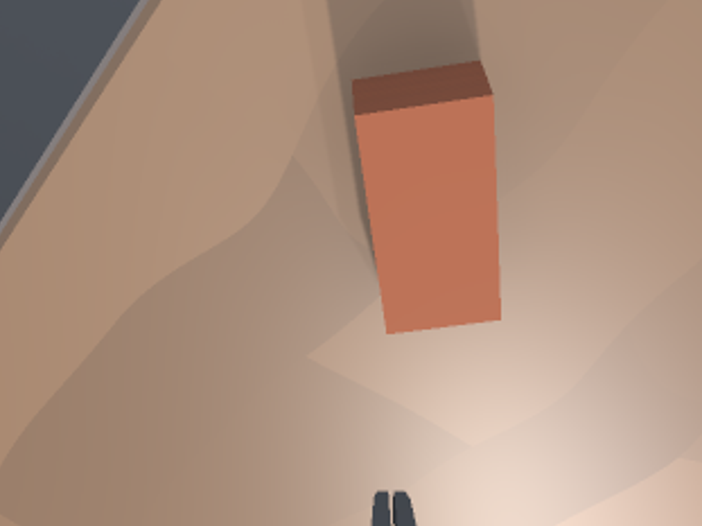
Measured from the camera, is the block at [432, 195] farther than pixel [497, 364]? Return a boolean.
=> False
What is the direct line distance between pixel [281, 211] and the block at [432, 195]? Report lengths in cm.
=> Measured point to point, pixel [281, 211] and the block at [432, 195] are 4.0 cm apart.
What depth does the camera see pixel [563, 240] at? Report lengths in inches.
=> Pixel [563, 240] is at a depth of 8.5 in.
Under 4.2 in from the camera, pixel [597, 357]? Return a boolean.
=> False
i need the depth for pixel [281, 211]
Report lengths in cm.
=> The distance between the lens and pixel [281, 211] is 20.8 cm.
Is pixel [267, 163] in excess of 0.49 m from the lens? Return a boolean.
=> False
